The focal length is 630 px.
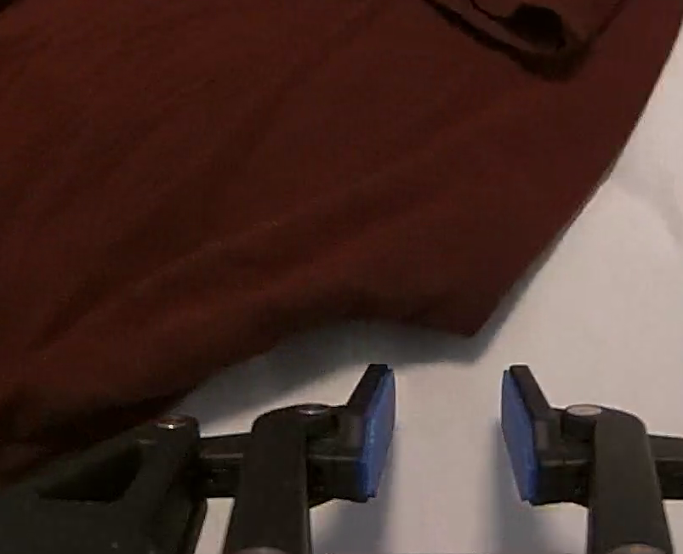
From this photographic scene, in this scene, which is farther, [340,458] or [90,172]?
[90,172]

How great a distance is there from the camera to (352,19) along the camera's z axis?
26.2cm

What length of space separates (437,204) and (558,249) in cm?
4.7

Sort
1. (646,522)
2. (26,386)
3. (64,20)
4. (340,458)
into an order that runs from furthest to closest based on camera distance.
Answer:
(64,20) → (26,386) → (340,458) → (646,522)

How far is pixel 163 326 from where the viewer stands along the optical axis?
0.201 metres

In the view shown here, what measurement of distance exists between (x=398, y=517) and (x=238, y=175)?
0.129 metres

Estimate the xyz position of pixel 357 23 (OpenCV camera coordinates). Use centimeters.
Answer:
(0.5, -10.8, 26.0)

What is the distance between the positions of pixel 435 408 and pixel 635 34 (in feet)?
0.613

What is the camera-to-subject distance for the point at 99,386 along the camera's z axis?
0.635 ft

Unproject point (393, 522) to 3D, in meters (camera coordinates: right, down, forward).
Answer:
(0.014, 0.074, 0.183)

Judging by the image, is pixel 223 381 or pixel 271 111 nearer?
pixel 223 381

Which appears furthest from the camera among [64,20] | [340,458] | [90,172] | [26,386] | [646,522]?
[64,20]

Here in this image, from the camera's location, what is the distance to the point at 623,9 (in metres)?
0.257

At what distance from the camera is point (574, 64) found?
24.0cm

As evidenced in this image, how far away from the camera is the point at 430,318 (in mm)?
197

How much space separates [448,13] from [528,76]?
0.157 feet

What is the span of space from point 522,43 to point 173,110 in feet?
0.470

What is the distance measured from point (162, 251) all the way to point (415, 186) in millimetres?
90

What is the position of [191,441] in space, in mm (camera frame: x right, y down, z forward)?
(-23, 25, 94)

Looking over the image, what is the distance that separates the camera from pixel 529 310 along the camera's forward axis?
209 millimetres

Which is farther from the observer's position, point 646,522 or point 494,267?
point 494,267

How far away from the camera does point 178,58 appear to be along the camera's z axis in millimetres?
259

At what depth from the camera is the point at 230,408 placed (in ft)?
0.665
